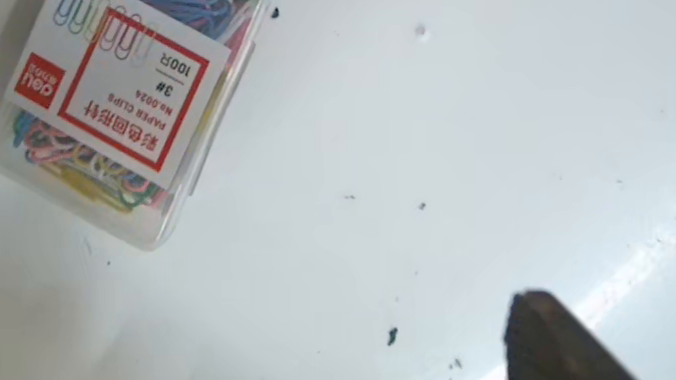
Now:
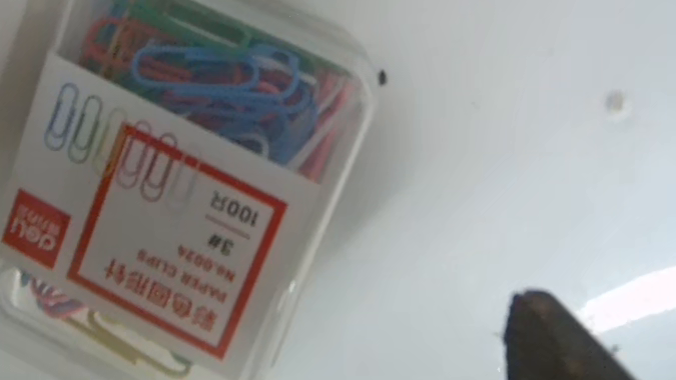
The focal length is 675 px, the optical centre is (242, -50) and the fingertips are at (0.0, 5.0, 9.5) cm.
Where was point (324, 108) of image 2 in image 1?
[237, 16]
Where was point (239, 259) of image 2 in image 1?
[176, 99]
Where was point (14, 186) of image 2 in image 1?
[27, 52]
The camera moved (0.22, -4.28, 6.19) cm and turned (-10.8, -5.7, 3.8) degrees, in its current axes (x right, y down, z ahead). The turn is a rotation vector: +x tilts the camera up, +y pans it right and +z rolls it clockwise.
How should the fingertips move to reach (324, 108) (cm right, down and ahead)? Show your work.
In image 1: (237, 16)
Lens distortion: small
With the camera's turn undone = (237, 16) rotated by (10.8, 5.7, -3.8) degrees = (305, -114)
Disparity in y = -114 − 108 = -222 px
Pixels from centre = -114 − (-50) = -64 px
Depth = (focal length × move down − pixels from centre × move ahead) / disparity = (675 × (-4.28) − (-64) × 6.19) / (-222) = (-2889 − (-396.16)) / (-222) = -2492.84 / (-222) = 11.2 cm
Right of the camera ≈ 1.4 cm
Down from the camera ≈ 2.4 cm
From the fingertips = (right, down, depth) − fingertips = (1.4, 2.4, 11.2) − (0.0, 5.0, 9.5) = (1.4, -2.6, 1.7) cm
Between the fingers? no
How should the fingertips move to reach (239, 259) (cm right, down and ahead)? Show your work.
In image 1: (176, 99)
Lens distortion: small
With the camera's turn undone = (176, 99) rotated by (10.8, 5.7, -3.8) degrees = (250, -29)
Disparity in y = -29 − 259 = -288 px
Pixels from centre = -29 − (-50) = 21 px
Depth = (focal length × move down − pixels from centre × move ahead) / disparity = (675 × (-4.28) − 21 × 6.19) / (-288) = (-2889 − 129.99) / (-288) = -3018.99 / (-288) = 10.5 cm
Right of the camera ≈ 0.0 cm
Down from the camera ≈ 4.5 cm
From the fingertips = (right, down, depth) − fingertips = (0.0, 4.5, 10.5) − (0.0, 5.0, 9.5) = (0.0, -0.5, 1.0) cm
Between the fingers? maybe
